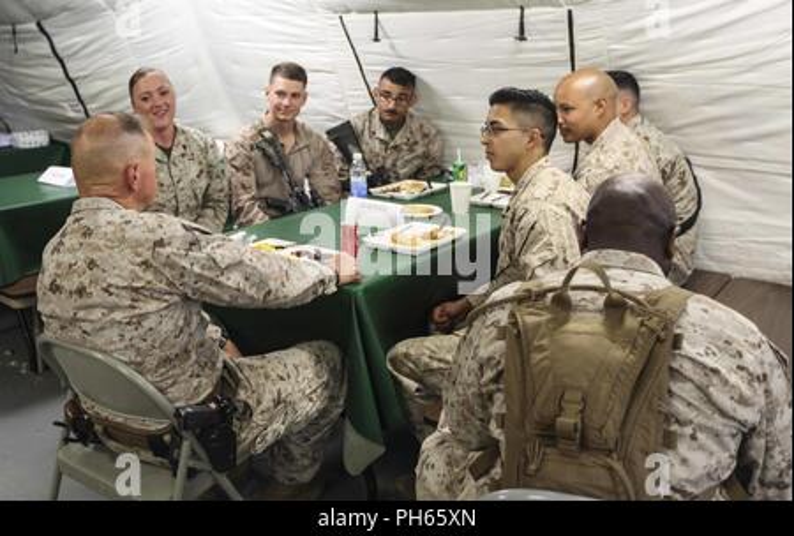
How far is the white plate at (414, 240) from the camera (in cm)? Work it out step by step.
Opposite edges: (363, 237), (460, 237)
Real span ≈ 31.2 cm
Span in pixels = 460 − 363 = 97 px
Focal length ≈ 750 px
Depth = focal length × real span ÷ span in pixels = 750 × 31.2 ÷ 97 = 241.2 cm
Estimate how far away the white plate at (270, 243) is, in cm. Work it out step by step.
Opposite edges: (251, 243), (295, 244)
Real span ≈ 13.8 cm
Span in pixels = √((295 − 251)² + (244 − 243)²) = 44 px
Depth = focal length × real span ÷ span in pixels = 750 × 13.8 ÷ 44 = 235.2 cm
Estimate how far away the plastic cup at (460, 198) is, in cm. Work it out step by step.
Opposite edges: (460, 181), (460, 215)
Real span ≈ 12.7 cm
Span in pixels = 215 − 181 = 34 px
Depth = focal length × real span ÷ span in pixels = 750 × 12.7 ÷ 34 = 280.1 cm
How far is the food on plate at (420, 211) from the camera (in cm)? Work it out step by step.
Opposite edges: (402, 210), (443, 210)
Real span ≈ 15.2 cm
Span in pixels = 443 − 402 = 41 px
Depth = focal length × real span ÷ span in pixels = 750 × 15.2 ÷ 41 = 278.0 cm
